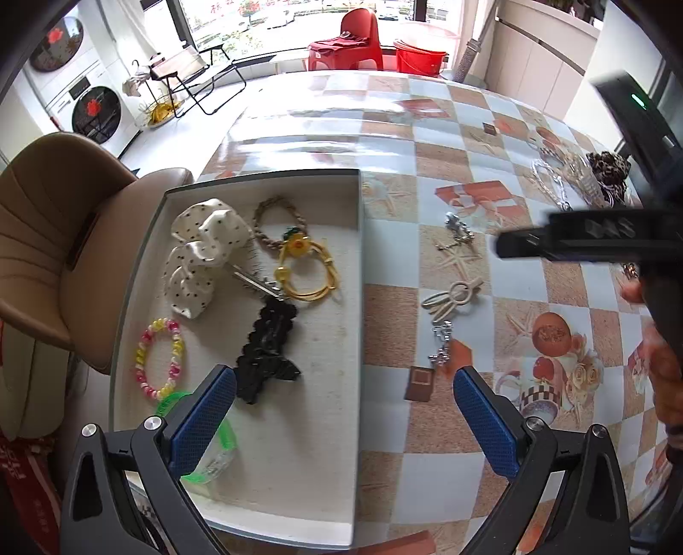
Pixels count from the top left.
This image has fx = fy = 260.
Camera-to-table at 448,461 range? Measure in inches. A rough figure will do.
6 in
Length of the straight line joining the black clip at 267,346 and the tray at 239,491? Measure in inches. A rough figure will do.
5 in
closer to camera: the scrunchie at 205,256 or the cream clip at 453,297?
the scrunchie
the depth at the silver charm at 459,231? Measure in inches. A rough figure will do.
9 in
